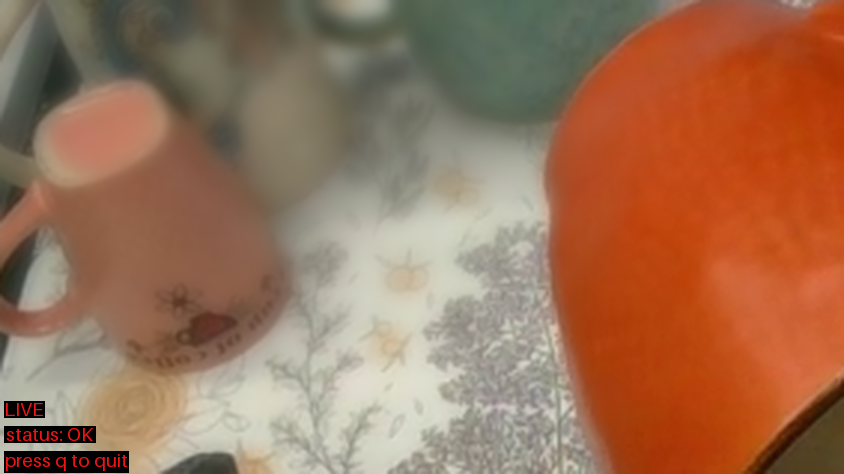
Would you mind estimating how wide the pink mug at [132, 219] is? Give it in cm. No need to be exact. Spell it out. Nine centimetres.
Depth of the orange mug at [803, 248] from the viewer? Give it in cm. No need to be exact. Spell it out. Eleven centimetres.
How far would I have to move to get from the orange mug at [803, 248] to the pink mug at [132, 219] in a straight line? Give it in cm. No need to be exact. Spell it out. Thirty-three centimetres.
